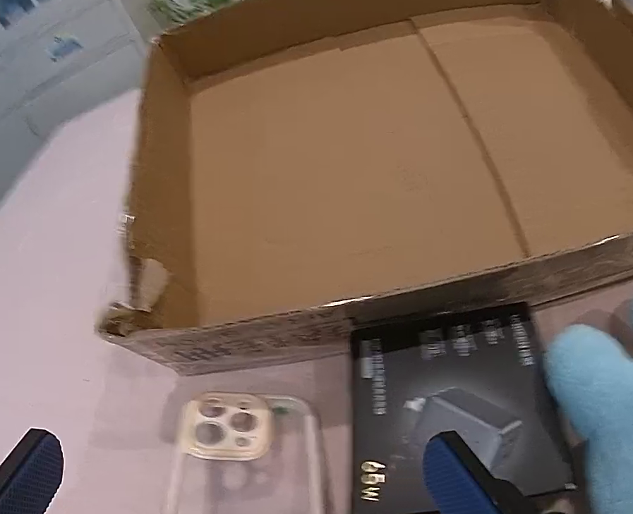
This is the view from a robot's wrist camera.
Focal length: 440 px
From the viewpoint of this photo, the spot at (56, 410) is 0.324 metres away.
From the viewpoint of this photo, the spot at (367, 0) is 0.377 metres away.
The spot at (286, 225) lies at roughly 0.312 metres from the camera.
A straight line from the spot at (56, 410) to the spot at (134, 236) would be 0.209 metres long.
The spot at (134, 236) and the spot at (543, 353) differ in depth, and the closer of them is the spot at (543, 353).
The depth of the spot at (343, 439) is 0.247 metres.
